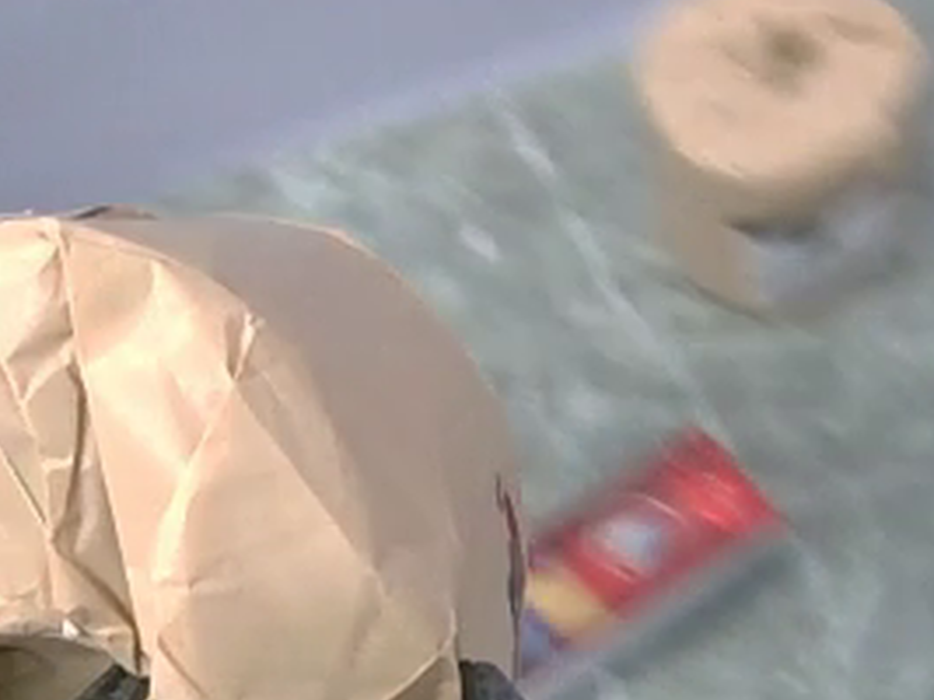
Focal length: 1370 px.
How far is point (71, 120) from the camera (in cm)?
68.2
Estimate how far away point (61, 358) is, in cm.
12.2
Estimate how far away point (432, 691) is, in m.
0.12
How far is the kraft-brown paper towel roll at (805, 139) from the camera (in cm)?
53.8
